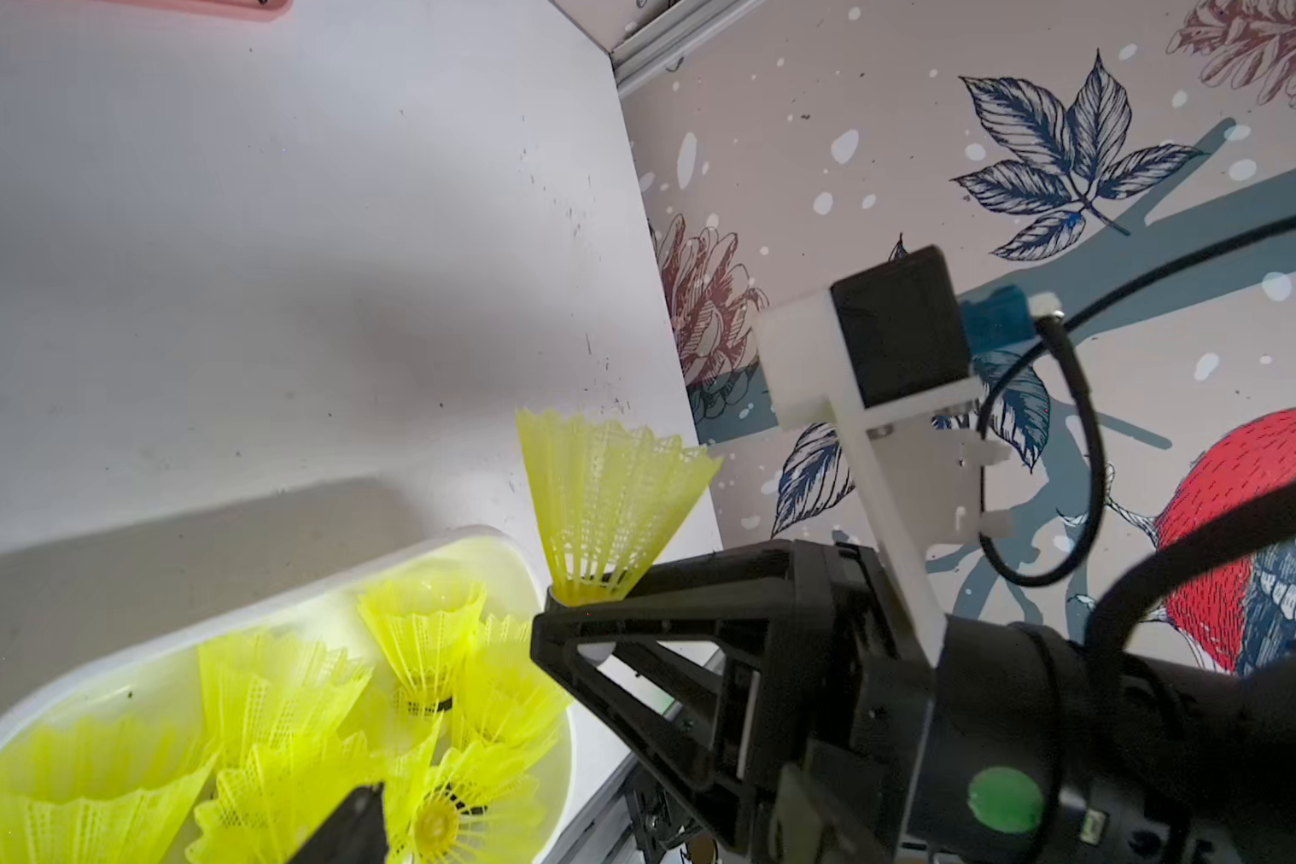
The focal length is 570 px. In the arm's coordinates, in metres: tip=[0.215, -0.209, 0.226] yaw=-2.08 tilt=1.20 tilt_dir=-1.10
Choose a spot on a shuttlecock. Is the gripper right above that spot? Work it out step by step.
Shuttlecock: pixel (133, 770)
Spot straight below the gripper: (177, 781)
Error right in the picture ≈ 0.006 m, after correcting for the viewing angle (in raw pixels, the point is left of the landing spot)
Error up in the picture ≈ 0.002 m
Picture right, in the arm's axes = (cos(yaw), sin(yaw)) = (cos(-2.08), sin(-2.08)) = (-0.487, -0.873)
Picture up, in the arm's axes = (-sin(yaw), cos(yaw)) = (0.873, -0.487)
Move = error right × picture right + error up × picture up = 0.006 × (-0.487, -0.873) + 0.002 × (0.873, -0.487) = (-0.001, -0.006) m
Goal = tip + move = (0.215, -0.209) + (-0.001, -0.006) = (0.214, -0.215) m
Length of the move = √((-0.001)² + (-0.006)²) = 0.006 m
Lined up (within 0.02 m)? 0.006 < 0.02, so yes
